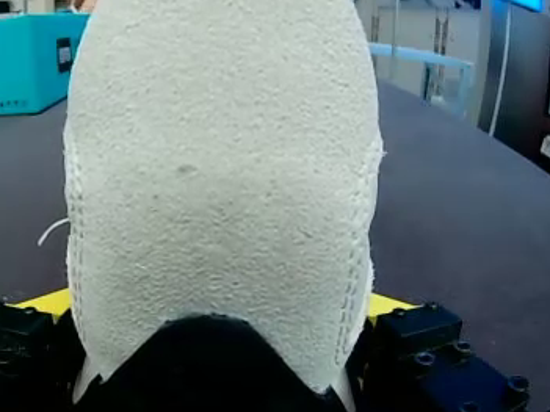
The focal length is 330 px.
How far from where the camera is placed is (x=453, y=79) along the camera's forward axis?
8.369ft

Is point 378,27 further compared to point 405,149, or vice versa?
point 378,27

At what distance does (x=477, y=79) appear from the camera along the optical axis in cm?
161.4

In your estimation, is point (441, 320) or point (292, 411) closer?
point (292, 411)

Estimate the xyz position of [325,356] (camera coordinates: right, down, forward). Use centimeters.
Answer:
(1.2, 3.2, 6.6)

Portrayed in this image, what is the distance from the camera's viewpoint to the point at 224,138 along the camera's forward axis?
2.09 inches

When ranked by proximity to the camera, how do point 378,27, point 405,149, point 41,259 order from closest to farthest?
point 41,259, point 405,149, point 378,27

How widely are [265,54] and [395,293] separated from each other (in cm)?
13.6

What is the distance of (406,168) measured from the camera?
28.4 centimetres

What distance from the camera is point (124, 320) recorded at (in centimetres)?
5.7

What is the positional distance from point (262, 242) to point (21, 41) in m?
0.447

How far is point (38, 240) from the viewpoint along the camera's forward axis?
15.1 cm

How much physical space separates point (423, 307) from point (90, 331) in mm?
84

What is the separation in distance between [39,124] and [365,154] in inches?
15.74

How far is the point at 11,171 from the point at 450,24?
3.933m

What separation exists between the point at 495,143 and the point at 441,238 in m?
0.304

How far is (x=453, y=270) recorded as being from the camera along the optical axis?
0.551ft

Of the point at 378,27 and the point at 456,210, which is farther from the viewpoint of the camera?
the point at 378,27

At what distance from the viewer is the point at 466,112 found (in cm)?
181.9

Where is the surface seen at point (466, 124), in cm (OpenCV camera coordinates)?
(30.7, -11.4, 45.0)

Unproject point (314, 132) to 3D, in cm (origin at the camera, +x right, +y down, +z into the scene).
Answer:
(0.7, -1.3, 5.6)

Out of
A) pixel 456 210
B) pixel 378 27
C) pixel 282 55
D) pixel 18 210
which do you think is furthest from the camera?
pixel 378 27

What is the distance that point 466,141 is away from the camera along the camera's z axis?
0.378m
